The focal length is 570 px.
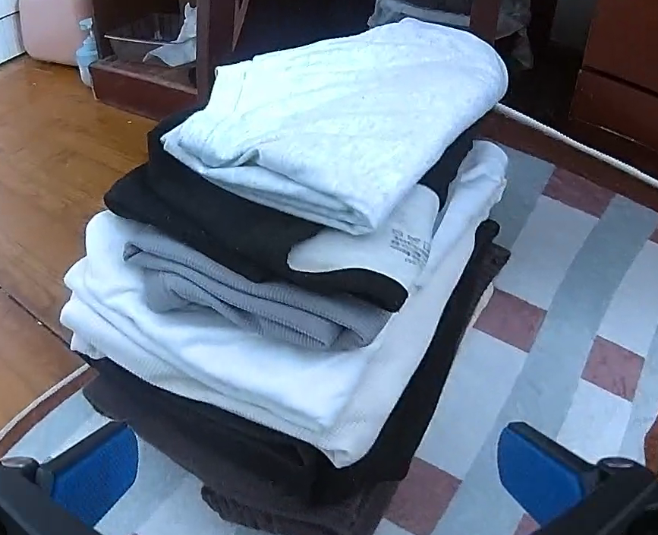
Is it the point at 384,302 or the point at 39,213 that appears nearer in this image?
the point at 384,302

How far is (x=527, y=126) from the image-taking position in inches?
20.22

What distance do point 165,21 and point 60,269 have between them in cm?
61.8

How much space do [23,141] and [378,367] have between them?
2.951ft

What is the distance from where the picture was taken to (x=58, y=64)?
1243 millimetres

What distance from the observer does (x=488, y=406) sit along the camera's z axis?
54.2 cm

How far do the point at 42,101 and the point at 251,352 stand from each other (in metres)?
1.017

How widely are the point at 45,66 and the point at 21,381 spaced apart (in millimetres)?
1003

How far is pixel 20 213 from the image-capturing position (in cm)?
77.9

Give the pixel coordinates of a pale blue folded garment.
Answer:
(342, 130)

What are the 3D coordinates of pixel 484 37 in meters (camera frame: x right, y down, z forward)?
(0.156, -0.233, 0.525)

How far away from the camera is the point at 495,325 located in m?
0.610

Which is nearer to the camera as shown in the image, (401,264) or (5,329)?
(401,264)

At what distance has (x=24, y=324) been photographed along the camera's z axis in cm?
61.3

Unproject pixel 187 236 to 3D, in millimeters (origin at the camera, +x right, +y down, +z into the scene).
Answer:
(-93, -21, 366)

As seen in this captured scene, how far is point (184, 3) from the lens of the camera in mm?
1036

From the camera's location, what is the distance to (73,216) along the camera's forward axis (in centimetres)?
77.4

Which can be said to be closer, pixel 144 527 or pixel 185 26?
pixel 144 527
